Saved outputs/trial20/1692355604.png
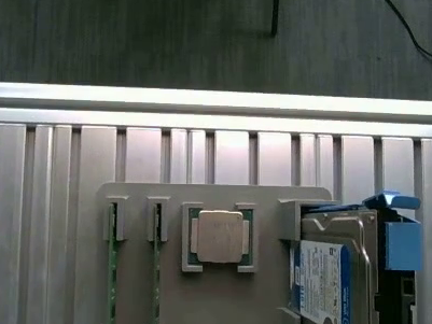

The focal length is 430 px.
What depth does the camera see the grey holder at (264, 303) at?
366 mm
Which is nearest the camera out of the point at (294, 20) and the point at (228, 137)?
the point at (228, 137)
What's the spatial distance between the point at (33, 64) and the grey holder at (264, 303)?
1095 mm
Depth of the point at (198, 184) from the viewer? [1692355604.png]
375 mm
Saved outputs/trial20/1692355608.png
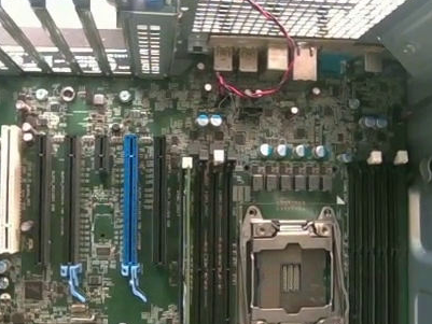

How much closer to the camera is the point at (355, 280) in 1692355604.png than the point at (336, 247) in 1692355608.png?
59 mm
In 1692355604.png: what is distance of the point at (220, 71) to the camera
1295 mm
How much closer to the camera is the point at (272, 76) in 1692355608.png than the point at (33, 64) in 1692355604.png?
903 mm
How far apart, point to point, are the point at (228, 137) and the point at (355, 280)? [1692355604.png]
183 mm
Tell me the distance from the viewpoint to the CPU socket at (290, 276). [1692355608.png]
306 mm
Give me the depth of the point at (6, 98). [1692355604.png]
366 mm
